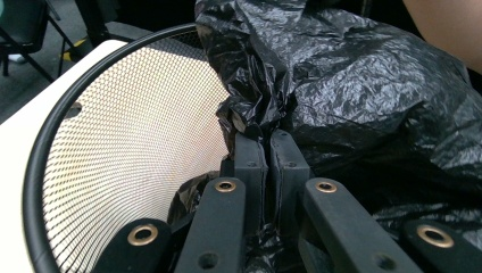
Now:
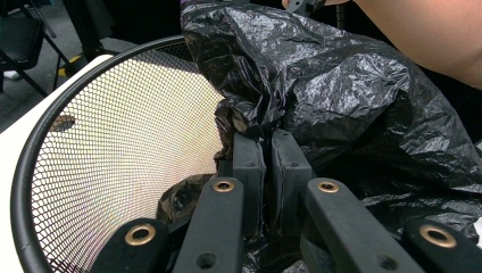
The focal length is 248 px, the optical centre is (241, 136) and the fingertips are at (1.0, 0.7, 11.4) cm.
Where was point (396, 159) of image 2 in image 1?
[425, 172]
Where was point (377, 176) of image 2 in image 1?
[405, 184]
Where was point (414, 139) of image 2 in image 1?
[446, 151]
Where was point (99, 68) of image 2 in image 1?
[111, 58]
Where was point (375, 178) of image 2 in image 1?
[402, 185]
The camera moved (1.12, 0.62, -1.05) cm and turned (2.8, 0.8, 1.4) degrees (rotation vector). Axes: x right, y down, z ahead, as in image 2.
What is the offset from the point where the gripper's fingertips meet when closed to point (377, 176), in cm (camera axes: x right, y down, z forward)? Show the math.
In image 1: (405, 184)
Lens distortion: small
Corrected for the turn = (405, 184) rotated by (-2.8, -0.8, -1.4) degrees = (403, 192)
Parallax in x = 403 − 377 = 26 px
Pixels from centre = 403 − 241 = 162 px
Depth = (focal length × move right − pixels from centre × move ahead) / parallax = (248 × 1.12 − 162 × (-1.05)) / 26 = (277.76 − (-170.1)) / 26 = 447.86 / 26 = 17.2 cm
Right of the camera ≈ 9.6 cm
Down from the camera ≈ 2.8 cm
From the fingertips = (right, down, depth) − fingertips = (9.6, 2.8, 17.2) − (1.0, 0.7, 11.4) = (8.6, 2.1, 5.8) cm
Would closing now pinch that exact spot? no
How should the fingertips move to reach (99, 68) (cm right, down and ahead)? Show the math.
In image 1: (111, 58)
Lens distortion: small
Corrected for the turn = (111, 58) rotated by (-2.8, -0.8, -1.4) degrees = (107, 74)
Parallax in x = 107 − 99 = 8 px, too small to triangulate
Depth by eye ≈ 18.0 cm
Right of the camera = (x − centre x) × depth / focal length = (99 − 241) × 18.0 / 248 = -10.3 cm
Down from the camera = (y − centre y) × depth / focal length = (68 − 136) × 18.0 / 248 = -4.9 cm
From the fingertips = (right, down, depth) − fingertips = (-10.3, -4.9, 18.0) − (1.0, 0.7, 11.4) = (-11.3, -5.6, 6.6) cm
Would closing now pinch that exact spot? no
